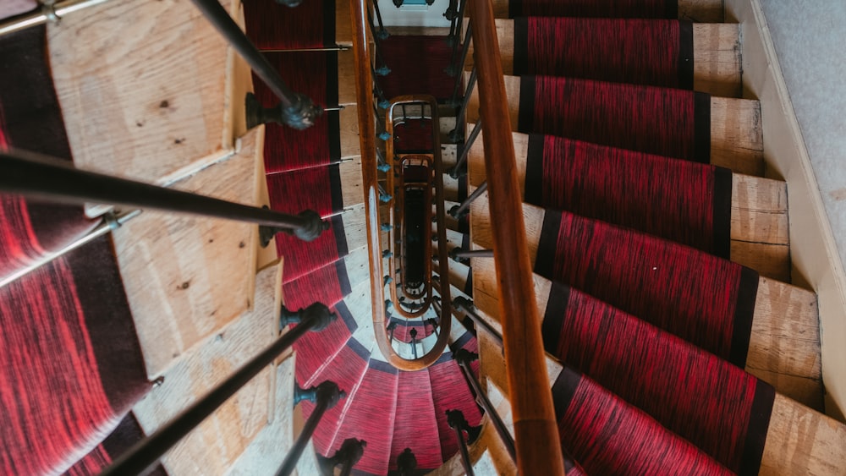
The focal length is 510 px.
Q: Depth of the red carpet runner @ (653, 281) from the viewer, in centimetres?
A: 157.1 centimetres
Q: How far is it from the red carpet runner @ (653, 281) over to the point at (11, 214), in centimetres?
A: 159.0 centimetres
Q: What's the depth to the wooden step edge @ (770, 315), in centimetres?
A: 148.2 centimetres
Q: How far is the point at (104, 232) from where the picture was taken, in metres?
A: 0.955 metres
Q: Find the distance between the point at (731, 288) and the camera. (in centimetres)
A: 150.8 centimetres
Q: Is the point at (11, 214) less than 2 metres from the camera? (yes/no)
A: Yes
